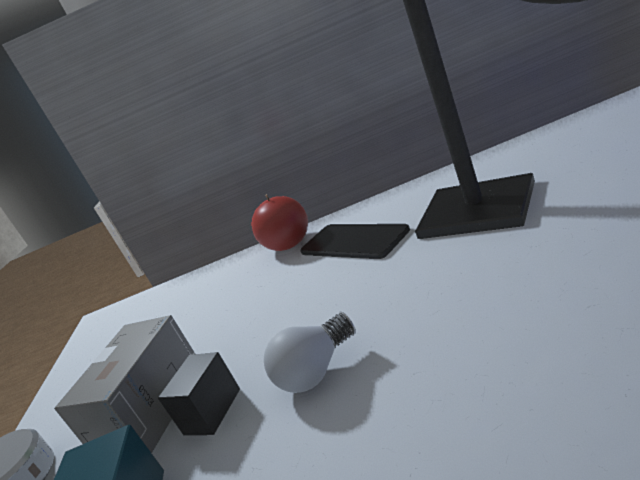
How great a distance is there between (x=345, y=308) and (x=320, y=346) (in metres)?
0.116

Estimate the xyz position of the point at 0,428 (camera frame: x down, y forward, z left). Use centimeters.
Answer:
(86.3, 245.2, 146.2)

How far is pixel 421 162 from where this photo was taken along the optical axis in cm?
114.4

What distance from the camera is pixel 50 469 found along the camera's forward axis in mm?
536

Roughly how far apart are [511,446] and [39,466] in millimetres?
439

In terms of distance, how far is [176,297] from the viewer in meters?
0.785

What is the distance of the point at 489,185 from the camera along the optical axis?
2.199 ft

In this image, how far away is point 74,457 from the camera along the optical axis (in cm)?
43.2

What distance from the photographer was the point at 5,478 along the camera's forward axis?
49.4cm

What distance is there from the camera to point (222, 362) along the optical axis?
51.1 cm

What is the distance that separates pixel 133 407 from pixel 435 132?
2.769 ft

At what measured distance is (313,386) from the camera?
18.60 inches

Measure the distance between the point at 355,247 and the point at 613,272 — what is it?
30.1 cm

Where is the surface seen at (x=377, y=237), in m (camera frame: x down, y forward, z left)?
(-0.003, 0.681, -0.073)

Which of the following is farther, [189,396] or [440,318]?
[440,318]

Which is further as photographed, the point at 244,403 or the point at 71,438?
the point at 71,438

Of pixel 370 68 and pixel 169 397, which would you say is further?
pixel 370 68
